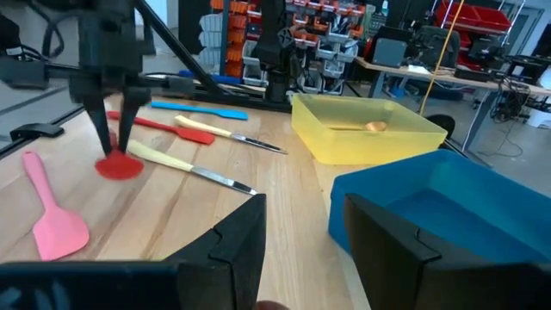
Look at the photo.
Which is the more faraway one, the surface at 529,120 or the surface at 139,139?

The surface at 529,120 is the more distant one.

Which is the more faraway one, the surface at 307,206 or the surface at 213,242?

The surface at 307,206 is the more distant one.

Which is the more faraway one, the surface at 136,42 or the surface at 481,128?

The surface at 481,128 is the more distant one.

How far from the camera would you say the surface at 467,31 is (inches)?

The surface at 467,31 sits about 143.1 inches away.

